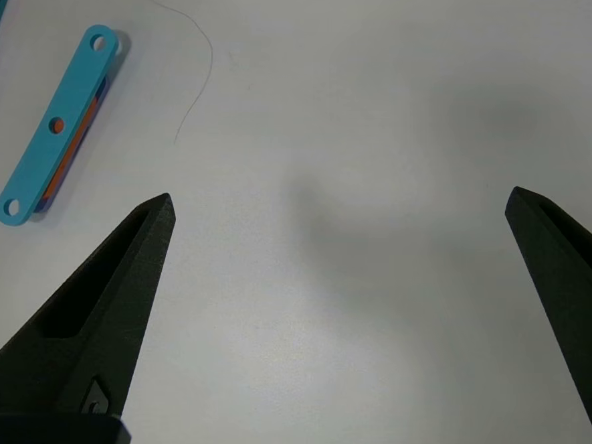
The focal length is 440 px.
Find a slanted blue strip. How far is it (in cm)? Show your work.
Location: (85, 74)
Edge pixels: (6, 224), (109, 28)
Span in the image = √((109 - 6)² + (224 - 28)²) = 221 px
Actual span ≈ 11.8 cm
Depth = focal length × actual span / span in the image = 440 × 11.8 / 221 = 23.5 cm
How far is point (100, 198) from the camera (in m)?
0.239
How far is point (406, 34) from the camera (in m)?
0.222
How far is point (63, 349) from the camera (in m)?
0.072
